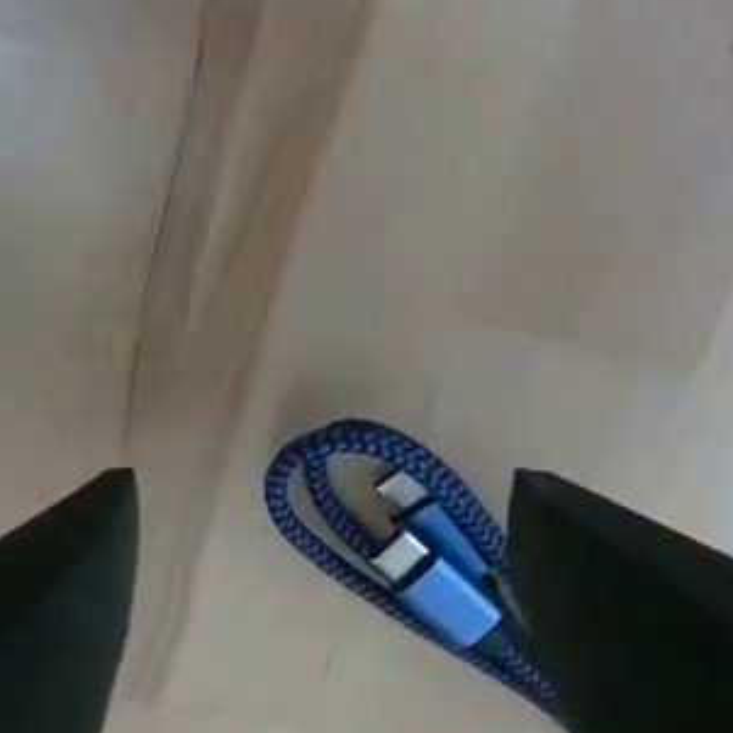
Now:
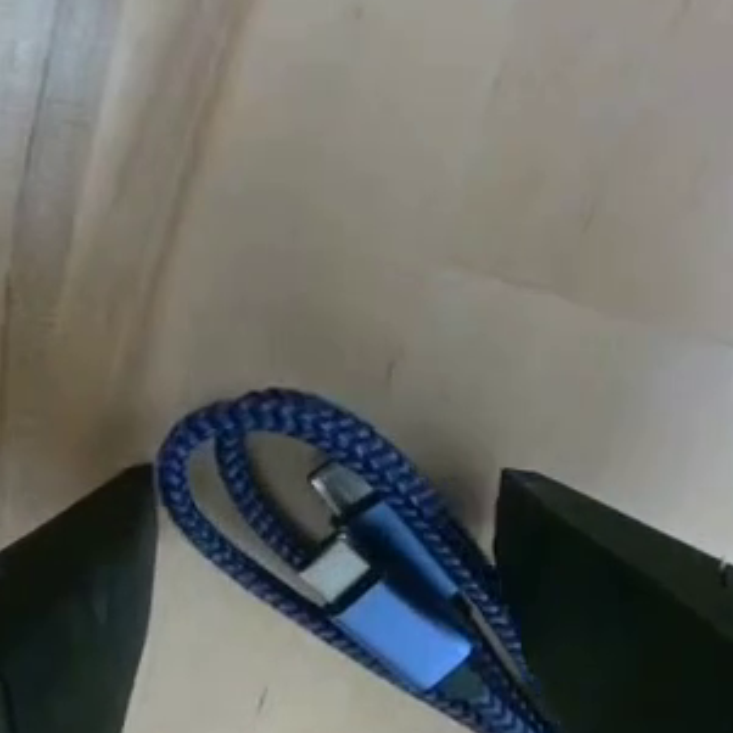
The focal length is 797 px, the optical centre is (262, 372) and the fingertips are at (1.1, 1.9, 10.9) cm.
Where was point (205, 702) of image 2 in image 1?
[283, 666]
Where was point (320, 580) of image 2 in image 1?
[386, 566]
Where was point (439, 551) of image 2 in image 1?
[478, 540]
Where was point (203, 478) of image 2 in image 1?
[297, 489]
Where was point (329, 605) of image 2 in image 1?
[394, 584]
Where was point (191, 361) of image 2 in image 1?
[282, 397]
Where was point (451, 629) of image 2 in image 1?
[486, 600]
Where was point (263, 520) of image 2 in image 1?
[339, 520]
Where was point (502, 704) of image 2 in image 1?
[523, 658]
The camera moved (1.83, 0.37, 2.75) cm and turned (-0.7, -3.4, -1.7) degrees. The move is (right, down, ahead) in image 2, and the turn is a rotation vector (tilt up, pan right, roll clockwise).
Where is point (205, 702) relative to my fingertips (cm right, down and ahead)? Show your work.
Same point in image 1: (283, 666)
Lens distortion: small
Without the rotation = (283, 666) rotated by (0.7, 3.4, 1.7) degrees = (322, 657)
Shift in x = 322 - 205 = 117 px
Pixels from centre = 322 - 262 = 60 px
Depth = (focal length · move right - pixels from centre · move ahead) / shift = (797 · 1.83 - 60 · 2.75) / 117 = (1458.51 - 165) / 117 = 1293.51 / 117 = 11.1 cm
Right of the camera = (x - centre x) · depth / focal length = (205 - 262) · 11.1 / 797 = -0.8 cm
Down from the camera = (y - centre y) · depth / focal length = (702 - 372) · 11.1 / 797 = 4.6 cm
From the fingertips = (right, down, depth) - fingertips = (-0.8, 4.6, 11.1) - (1.1, 1.9, 10.9) = (-1.9, 2.7, 0.2) cm
Between the fingers? no
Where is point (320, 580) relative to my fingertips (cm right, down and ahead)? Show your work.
Same point in image 1: (386, 566)
Lens distortion: small
Without the rotation = (386, 566) rotated by (0.7, 3.4, 1.7) degrees = (429, 562)
Shift in x = 429 - 320 = 109 px
Pixels from centre = 429 - 262 = 167 px
Depth = (focal length · move right - pixels from centre · move ahead) / shift = (797 · 1.83 - 167 · 2.75) / 109 = (1458.51 - 459.25) / 109 = 999.26 / 109 = 9.2 cm
Right of the camera = (x - centre x) · depth / focal length = (320 - 262) · 9.2 / 797 = 0.7 cm
Down from the camera = (y - centre y) · depth / focal length = (580 - 372) · 9.2 / 797 = 2.4 cm
From the fingertips = (right, down, depth) - fingertips = (0.7, 2.4, 9.2) - (1.1, 1.9, 10.9) = (-0.4, 0.5, -1.7) cm
Between the fingers? yes
